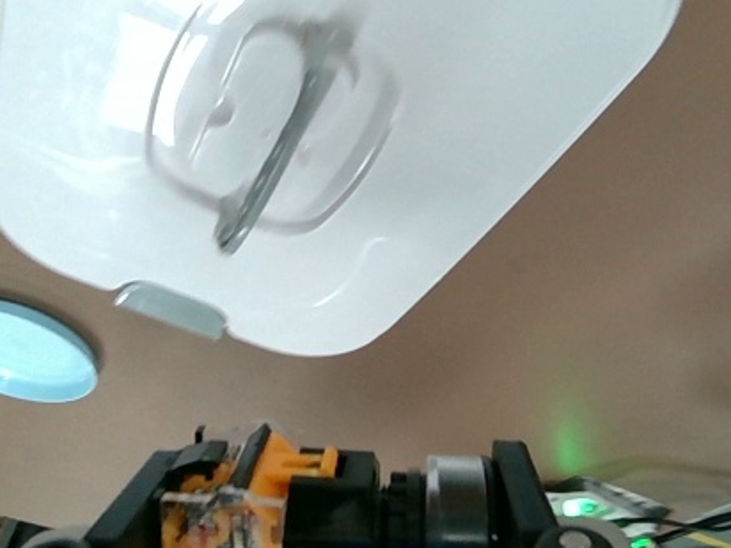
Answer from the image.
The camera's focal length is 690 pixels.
distance camera to the box lid at column 396, row 23 (cm): 25.3
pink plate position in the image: Not in frame.
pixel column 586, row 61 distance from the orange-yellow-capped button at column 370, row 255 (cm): Orange-yellow-capped button not visible.
estimated 3D distance, pixel column 597, row 389 to pixel column 563, row 433 (cm): 10.3
far object pixel column 593, row 339 vs pixel column 224, row 470: pixel column 593, row 339
